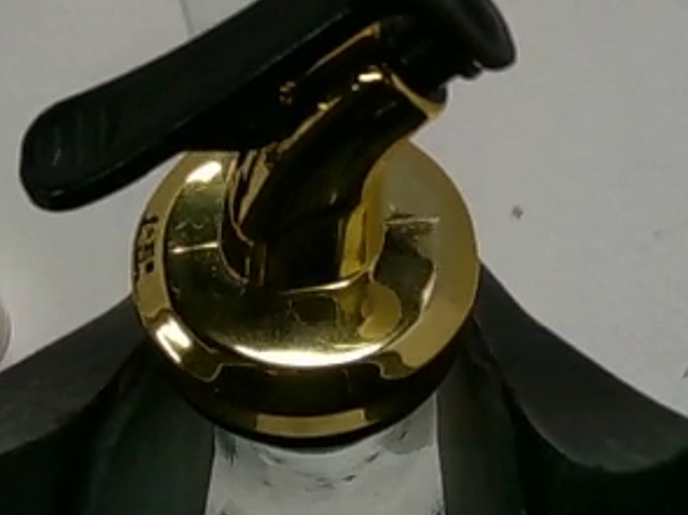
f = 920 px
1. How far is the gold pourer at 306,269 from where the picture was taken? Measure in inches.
3.7
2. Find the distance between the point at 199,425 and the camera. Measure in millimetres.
114
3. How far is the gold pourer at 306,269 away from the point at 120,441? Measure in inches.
1.0
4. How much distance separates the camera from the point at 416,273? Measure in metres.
0.101
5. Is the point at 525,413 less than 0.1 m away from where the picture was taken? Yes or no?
Yes
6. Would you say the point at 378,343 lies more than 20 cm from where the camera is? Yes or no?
No
